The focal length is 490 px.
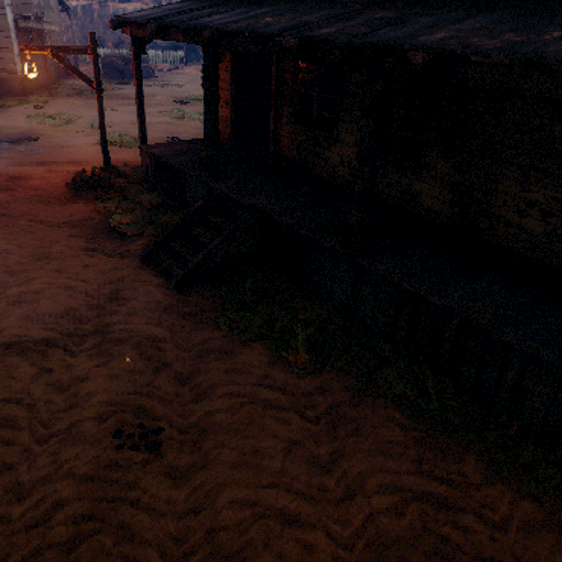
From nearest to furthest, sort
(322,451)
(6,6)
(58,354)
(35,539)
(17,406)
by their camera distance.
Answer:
(35,539) → (322,451) → (17,406) → (58,354) → (6,6)

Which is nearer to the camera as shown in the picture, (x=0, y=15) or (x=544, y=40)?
(x=544, y=40)

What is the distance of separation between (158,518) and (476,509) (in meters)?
2.87

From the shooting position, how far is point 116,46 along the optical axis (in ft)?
118

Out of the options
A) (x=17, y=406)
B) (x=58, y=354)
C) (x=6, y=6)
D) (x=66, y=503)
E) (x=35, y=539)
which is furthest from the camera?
(x=6, y=6)

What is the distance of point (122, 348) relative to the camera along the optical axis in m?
6.37

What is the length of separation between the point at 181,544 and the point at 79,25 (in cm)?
4094

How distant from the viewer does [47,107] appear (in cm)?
1997

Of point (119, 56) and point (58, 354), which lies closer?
point (58, 354)

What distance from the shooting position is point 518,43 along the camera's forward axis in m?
4.26

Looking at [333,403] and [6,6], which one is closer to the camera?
[333,403]

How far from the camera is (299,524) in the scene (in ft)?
14.2

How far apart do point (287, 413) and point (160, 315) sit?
8.62 feet

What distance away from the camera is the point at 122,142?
51.7 feet

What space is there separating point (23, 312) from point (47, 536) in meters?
3.74

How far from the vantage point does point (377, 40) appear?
513 centimetres

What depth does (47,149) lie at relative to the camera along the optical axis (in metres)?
14.5

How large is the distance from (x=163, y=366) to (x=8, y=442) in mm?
1796

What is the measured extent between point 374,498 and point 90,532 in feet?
8.20

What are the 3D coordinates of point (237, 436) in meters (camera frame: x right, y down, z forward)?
(-0.45, 1.63, 5.16)

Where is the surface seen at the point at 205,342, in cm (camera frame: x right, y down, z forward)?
(-101, 82, 657)

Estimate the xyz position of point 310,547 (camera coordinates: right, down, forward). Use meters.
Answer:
(0.25, 2.23, 4.15)

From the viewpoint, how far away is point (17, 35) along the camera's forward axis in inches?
810
